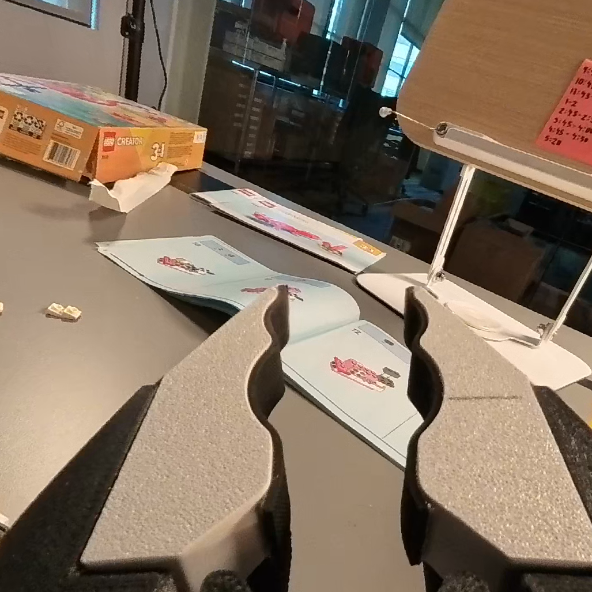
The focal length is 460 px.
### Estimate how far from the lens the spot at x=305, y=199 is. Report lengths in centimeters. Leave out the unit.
408.7

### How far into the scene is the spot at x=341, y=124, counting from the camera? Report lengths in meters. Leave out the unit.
4.474

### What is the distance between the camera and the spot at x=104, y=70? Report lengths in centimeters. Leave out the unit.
350.1

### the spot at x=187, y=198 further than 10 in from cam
yep

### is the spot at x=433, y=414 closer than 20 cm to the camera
yep

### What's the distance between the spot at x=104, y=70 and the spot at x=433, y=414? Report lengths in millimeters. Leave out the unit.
3975

